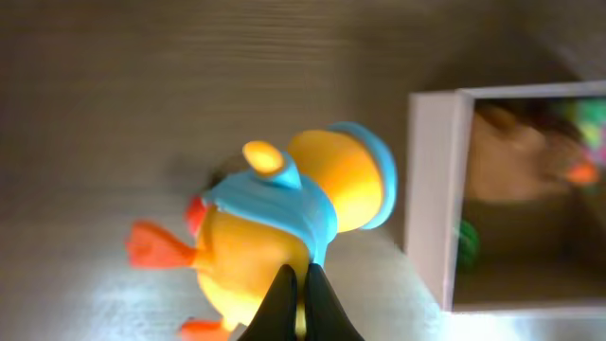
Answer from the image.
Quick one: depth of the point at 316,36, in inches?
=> 12.2 inches.
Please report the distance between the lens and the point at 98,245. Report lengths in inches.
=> 14.0 inches.
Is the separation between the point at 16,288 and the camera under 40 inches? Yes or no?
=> Yes.
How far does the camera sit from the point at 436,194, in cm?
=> 26.5 centimetres.
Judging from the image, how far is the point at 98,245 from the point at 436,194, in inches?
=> 14.6 inches.
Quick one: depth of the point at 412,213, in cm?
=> 33.3 centimetres.
